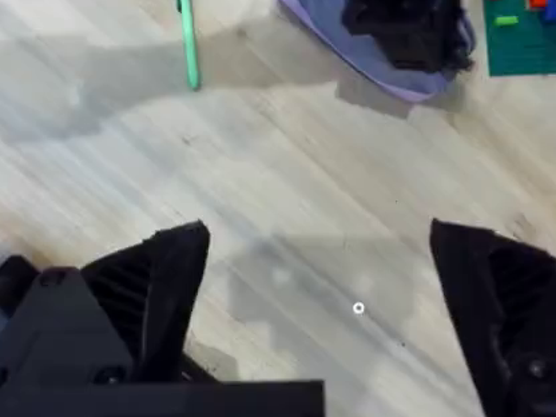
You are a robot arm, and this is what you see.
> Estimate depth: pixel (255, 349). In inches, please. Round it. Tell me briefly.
Pixel (255, 349) sits 21 inches from the camera.
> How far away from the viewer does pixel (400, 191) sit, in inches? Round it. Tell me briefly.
The z-distance from the camera to pixel (400, 191) is 21 inches.
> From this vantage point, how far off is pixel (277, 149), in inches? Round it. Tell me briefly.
The range from the camera to pixel (277, 149) is 21 inches.
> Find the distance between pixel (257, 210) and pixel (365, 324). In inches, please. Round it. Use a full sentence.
Measured in 3D, the distance from pixel (257, 210) to pixel (365, 324) is 7 inches.
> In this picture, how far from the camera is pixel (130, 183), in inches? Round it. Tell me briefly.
Measured from the camera, pixel (130, 183) is 21 inches away.
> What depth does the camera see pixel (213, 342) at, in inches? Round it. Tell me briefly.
The scene depth at pixel (213, 342) is 21 inches.
